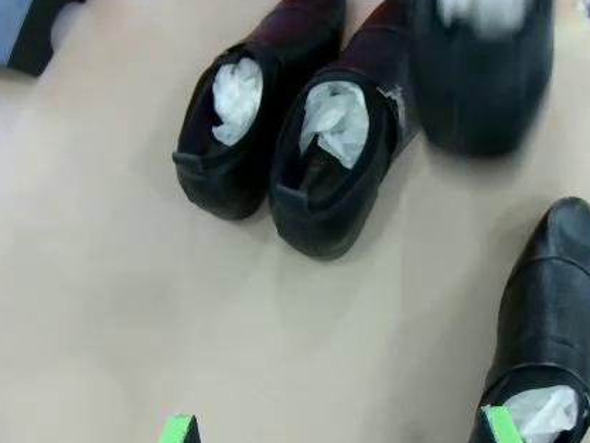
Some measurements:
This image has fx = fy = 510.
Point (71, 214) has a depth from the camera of 19.9 in.
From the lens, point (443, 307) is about 15.5 in away.
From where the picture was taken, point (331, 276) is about 16.7 in away.
